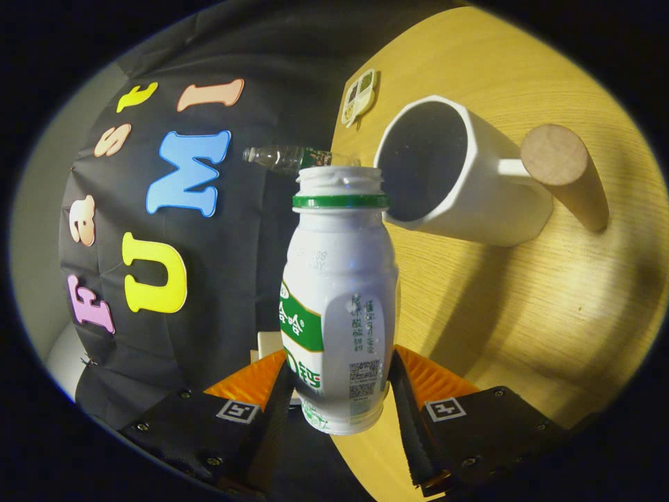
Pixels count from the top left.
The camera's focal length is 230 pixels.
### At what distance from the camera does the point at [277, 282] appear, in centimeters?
about 72.9 cm

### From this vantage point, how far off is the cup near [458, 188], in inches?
about 2.7 in

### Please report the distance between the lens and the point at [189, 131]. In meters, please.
about 0.598 m

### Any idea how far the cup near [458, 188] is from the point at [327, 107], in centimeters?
about 89.9 cm

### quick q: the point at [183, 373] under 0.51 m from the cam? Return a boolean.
false

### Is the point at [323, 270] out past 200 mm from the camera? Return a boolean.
false

